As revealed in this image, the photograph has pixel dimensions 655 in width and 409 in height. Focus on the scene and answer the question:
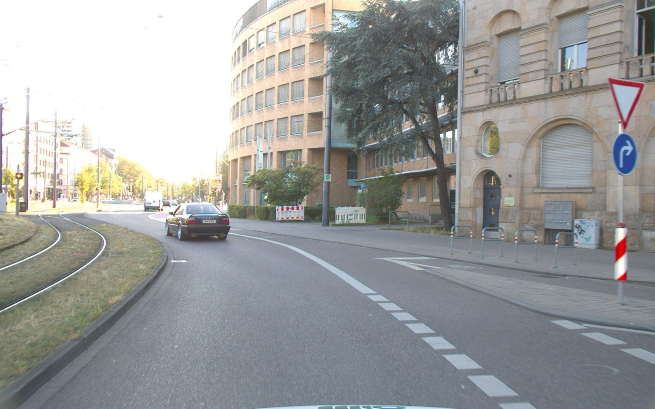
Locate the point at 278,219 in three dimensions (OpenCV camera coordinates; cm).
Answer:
(-396, 125, 3977)

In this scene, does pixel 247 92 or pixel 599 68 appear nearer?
pixel 599 68

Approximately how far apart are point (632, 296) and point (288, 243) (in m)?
12.7

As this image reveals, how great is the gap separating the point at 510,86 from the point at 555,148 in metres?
3.19

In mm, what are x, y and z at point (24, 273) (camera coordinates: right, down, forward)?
(-5929, 1325, 10569)

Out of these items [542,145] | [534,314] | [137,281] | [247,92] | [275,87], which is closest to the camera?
[534,314]

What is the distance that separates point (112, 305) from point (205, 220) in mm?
13315

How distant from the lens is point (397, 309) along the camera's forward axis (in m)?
7.65

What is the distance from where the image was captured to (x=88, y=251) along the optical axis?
595 inches

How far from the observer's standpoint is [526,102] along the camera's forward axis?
72.2ft

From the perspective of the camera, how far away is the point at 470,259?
15.2 metres

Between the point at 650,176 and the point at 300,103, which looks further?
the point at 300,103

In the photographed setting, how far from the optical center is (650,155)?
18.2 metres

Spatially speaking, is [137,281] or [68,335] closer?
[68,335]

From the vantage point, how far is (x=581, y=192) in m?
20.2

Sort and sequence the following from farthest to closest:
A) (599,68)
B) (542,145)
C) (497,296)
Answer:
(542,145)
(599,68)
(497,296)

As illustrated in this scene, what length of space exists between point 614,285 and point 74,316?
31.8 feet

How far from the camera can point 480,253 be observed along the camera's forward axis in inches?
650

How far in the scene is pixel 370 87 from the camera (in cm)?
2692

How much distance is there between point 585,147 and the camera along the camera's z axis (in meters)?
20.2

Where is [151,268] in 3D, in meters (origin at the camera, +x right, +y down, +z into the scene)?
(-3.79, 1.34, 11.55)

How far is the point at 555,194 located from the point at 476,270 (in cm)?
1052

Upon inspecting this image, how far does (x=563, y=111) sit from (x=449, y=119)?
988cm
